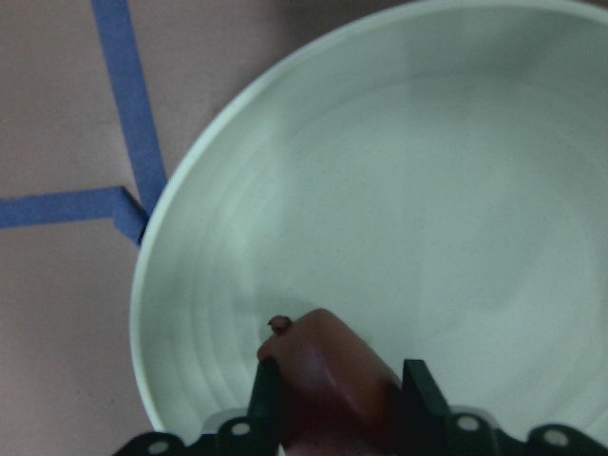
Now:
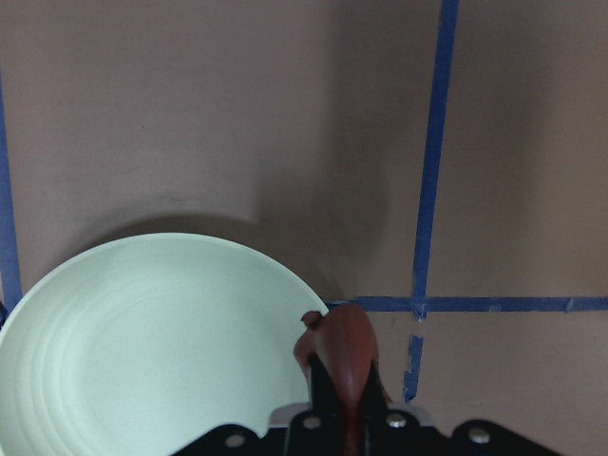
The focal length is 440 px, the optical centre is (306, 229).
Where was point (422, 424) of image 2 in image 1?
on the gripper
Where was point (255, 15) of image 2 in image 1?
out of view
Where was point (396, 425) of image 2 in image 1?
on the gripper
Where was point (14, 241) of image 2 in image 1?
[140, 82]
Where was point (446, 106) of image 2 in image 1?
out of view
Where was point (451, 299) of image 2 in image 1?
out of view
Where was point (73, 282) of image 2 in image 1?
[268, 134]
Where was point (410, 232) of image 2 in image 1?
out of view
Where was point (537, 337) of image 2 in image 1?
out of view
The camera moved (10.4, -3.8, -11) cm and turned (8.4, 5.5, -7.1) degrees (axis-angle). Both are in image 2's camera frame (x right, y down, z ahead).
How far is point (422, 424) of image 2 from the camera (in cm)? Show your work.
Same point in image 1: it moves with the camera, so can't triangulate
Estimated depth ≈ 11.4 cm
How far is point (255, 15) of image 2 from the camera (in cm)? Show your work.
Same point in image 1: out of view, so can't triangulate
Estimated depth ≈ 23.4 cm
